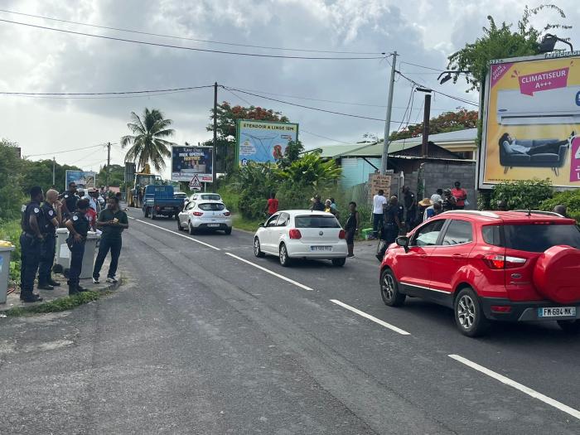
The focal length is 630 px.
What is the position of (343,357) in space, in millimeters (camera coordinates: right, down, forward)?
(618, 1618, 7309)

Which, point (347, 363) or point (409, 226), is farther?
point (409, 226)

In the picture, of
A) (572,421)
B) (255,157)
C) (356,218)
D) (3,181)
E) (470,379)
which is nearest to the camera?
(572,421)

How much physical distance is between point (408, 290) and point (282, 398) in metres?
4.62

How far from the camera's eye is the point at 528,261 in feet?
25.8

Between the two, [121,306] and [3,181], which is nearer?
[121,306]

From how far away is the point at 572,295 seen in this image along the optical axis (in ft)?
25.7

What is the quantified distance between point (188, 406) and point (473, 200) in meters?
22.3

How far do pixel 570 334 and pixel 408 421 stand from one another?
14.5ft

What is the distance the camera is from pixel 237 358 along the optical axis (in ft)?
23.8

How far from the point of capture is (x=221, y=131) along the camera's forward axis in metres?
56.4

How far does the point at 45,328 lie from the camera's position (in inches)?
349

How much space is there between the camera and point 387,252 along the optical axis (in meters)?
11.0

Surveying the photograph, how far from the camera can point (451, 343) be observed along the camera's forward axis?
8.05 metres

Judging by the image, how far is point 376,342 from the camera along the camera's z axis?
318 inches

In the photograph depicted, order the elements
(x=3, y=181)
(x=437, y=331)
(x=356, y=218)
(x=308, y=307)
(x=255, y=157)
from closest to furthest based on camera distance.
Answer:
(x=437, y=331)
(x=308, y=307)
(x=356, y=218)
(x=3, y=181)
(x=255, y=157)

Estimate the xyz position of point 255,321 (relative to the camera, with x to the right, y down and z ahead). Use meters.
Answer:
(-0.50, 1.53, 9.26)

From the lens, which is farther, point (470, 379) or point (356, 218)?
point (356, 218)

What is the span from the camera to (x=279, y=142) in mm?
47031

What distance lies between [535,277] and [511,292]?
344 millimetres

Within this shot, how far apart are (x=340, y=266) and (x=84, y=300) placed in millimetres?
7263

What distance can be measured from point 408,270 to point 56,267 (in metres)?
7.07

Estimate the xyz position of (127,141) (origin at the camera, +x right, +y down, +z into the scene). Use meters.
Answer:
(-16.65, -7.80, 64.69)
